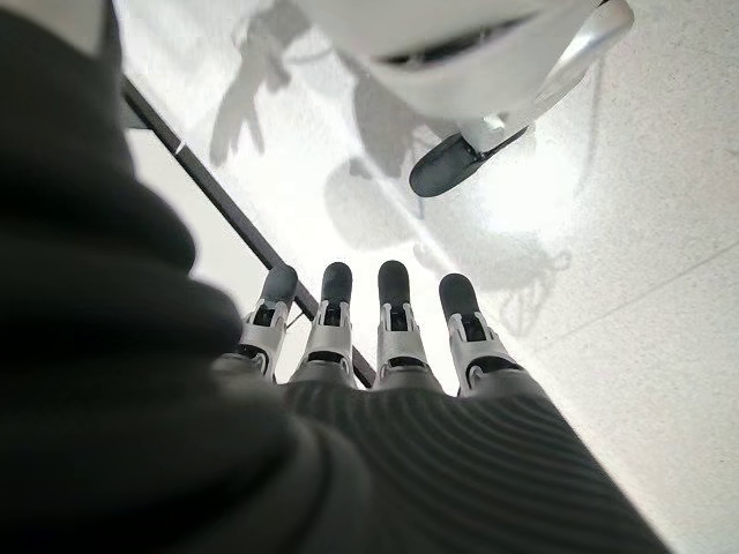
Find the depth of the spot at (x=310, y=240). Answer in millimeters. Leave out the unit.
628
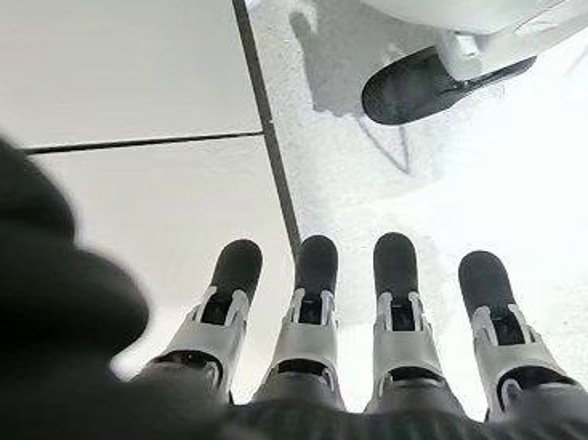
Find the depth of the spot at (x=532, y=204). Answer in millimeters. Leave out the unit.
503
